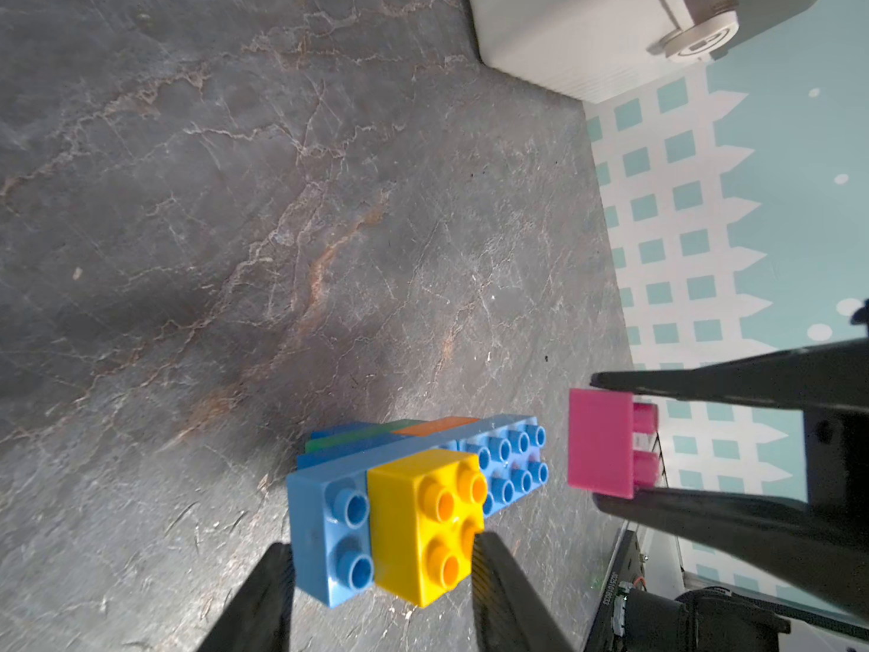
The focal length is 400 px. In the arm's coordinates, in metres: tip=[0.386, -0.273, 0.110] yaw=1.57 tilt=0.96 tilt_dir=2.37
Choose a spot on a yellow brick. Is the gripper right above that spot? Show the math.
Yellow brick: at (420, 524)
Spot straight below the gripper: (335, 549)
Error right in the image: about 0.015 m
Error up in the image: about 0.006 m
Image right, in the arm's axes = (cos(yaw), sin(yaw)) = (cos(1.57), sin(1.57)) = (0.001, 1.000)
Image up, in the arm's axes = (-sin(yaw), cos(yaw)) = (-1.000, 0.001)
Move = error right * image right + error up * image up = 0.015 * (0.001, 1.000) + 0.006 * (-1.000, 0.001) = (-0.006, 0.015) m
Goal = tip + move = (0.386, -0.273) + (-0.006, 0.015) = (0.380, -0.258) m
Length of the move = sqrt((-0.006)^2 + 0.015^2) = 0.016 m
Lined up (within 0.02 m)? 0.016 < 0.02, so yes
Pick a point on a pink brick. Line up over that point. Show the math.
Pink brick: at (601, 447)
Spot straight below the gripper: (335, 549)
Error right in the image: about 0.076 m
Error up in the image: about 0.022 m
Image right, in the arm's axes = (cos(yaw), sin(yaw)) = (cos(1.57), sin(1.57)) = (0.001, 1.000)
Image up, in the arm's axes = (-sin(yaw), cos(yaw)) = (-1.000, 0.001)
Move = error right * image right + error up * image up = 0.076 * (0.001, 1.000) + 0.022 * (-1.000, 0.001) = (-0.022, 0.076) m
Goal = tip + move = (0.386, -0.273) + (-0.022, 0.076) = (0.364, -0.197) m
Length of the move = sqrt((-0.022)^2 + 0.076^2) = 0.079 m
Lined up already (within 0.02 m)? 0.079 >= 0.02, so no
